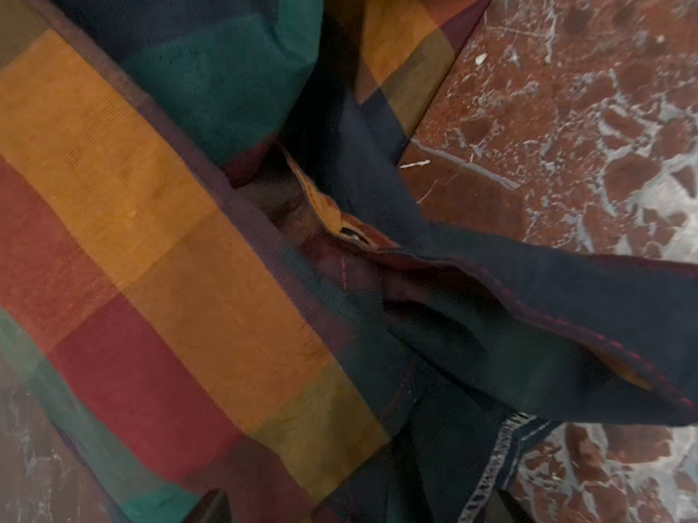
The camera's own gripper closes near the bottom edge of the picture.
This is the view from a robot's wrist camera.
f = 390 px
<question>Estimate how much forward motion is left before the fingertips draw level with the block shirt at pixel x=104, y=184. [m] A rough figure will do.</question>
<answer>0.04 m</answer>
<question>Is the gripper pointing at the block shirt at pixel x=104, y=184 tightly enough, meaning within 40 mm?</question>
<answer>no</answer>
